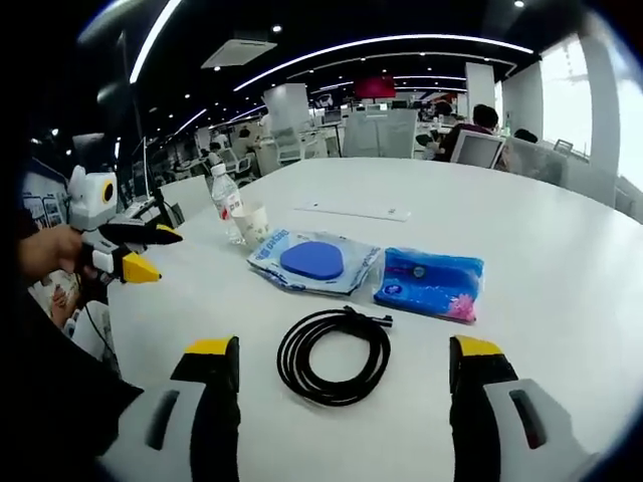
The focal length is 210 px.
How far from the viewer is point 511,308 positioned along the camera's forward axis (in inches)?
8.51

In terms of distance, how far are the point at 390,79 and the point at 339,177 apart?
9.672ft

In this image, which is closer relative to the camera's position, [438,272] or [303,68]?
[438,272]

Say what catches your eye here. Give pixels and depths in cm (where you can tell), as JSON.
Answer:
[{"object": "dark ceiling", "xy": [90, 40]}, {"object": "red sign", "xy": [374, 87], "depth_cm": 254.8}]

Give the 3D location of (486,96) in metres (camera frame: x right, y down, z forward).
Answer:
(3.552, -3.607, 3.279)

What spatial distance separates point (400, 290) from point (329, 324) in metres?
0.10

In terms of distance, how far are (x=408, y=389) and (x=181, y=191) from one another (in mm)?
2402

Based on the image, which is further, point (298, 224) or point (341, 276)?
point (298, 224)

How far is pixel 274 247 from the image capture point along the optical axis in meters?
0.38

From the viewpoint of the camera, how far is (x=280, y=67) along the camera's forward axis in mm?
3468

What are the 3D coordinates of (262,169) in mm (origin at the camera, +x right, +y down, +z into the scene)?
(-1572, -1531, 3896)

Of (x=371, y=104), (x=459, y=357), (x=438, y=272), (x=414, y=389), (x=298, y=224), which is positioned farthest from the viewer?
(x=371, y=104)

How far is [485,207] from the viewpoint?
1.498 feet

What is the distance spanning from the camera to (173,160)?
3.90 metres

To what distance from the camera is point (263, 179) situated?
3.110 ft

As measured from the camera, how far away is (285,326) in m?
0.26

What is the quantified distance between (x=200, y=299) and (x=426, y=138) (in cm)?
271.6

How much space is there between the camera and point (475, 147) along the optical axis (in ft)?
3.83
